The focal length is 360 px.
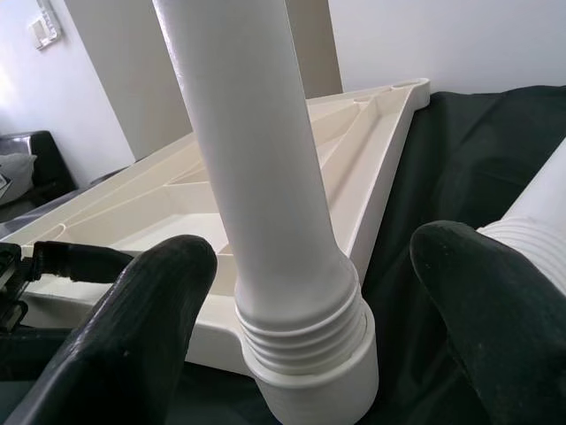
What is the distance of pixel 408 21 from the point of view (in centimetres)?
45.6

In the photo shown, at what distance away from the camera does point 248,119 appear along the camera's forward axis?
9.3 cm

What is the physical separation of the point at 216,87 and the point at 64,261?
0.668 feet

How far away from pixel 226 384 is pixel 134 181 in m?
0.315

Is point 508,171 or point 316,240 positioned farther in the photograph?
point 508,171

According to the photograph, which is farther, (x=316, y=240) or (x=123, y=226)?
(x=123, y=226)

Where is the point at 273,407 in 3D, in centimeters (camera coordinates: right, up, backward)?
(-0.4, -6.9, -12.2)

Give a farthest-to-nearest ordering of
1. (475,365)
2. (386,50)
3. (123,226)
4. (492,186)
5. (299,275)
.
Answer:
(386,50) > (123,226) > (492,186) > (299,275) > (475,365)

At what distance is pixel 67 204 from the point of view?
35.1 cm

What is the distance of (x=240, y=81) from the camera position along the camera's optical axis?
0.090 meters

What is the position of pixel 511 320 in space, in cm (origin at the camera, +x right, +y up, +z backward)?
(4.0, -2.0, -6.2)

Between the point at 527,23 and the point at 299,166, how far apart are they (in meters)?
0.428

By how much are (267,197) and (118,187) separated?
0.344 m

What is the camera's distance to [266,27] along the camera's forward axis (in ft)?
0.295

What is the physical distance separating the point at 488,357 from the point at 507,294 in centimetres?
1.3

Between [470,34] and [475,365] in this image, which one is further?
[470,34]

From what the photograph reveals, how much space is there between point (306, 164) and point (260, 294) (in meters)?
0.042

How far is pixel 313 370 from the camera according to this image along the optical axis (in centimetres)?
11.0

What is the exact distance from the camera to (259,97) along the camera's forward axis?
0.092 m

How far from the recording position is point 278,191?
3.92 inches

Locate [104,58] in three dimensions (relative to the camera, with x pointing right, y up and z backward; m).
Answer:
(-0.465, 0.388, -0.906)

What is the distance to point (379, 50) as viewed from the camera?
0.492 meters

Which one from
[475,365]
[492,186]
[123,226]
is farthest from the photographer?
[123,226]
